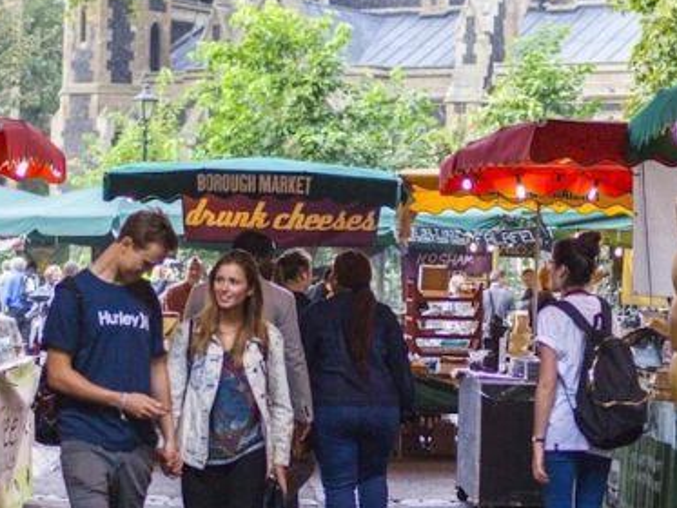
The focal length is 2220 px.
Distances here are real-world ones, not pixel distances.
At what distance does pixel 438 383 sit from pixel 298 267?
19.9 feet

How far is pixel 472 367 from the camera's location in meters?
16.9

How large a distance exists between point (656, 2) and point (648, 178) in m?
14.0

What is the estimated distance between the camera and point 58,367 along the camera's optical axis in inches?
321

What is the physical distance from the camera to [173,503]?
1456cm

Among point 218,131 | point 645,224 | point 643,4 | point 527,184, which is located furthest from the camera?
point 218,131

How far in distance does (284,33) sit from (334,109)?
2.35 meters

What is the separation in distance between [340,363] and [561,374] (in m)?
2.03

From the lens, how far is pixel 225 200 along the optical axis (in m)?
18.8

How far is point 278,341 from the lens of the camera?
8.93 meters

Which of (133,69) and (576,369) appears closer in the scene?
(576,369)

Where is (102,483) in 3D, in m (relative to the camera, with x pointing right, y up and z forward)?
(-0.87, -0.84, 8.20)

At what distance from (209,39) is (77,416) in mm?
65838

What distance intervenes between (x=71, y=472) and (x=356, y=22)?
211ft

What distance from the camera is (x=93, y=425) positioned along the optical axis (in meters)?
8.19

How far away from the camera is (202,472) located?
28.9 ft

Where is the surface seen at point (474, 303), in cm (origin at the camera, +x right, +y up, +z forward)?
(150, -55, 2439)

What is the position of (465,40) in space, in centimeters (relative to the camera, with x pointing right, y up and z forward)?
(387, 651, 6765)

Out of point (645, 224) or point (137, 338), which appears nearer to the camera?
point (137, 338)

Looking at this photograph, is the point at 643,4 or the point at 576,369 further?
the point at 643,4

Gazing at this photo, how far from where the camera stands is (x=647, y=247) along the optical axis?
531 inches

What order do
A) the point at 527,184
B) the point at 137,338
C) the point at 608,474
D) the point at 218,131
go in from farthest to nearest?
the point at 218,131
the point at 527,184
the point at 608,474
the point at 137,338

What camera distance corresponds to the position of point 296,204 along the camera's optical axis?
18592 mm
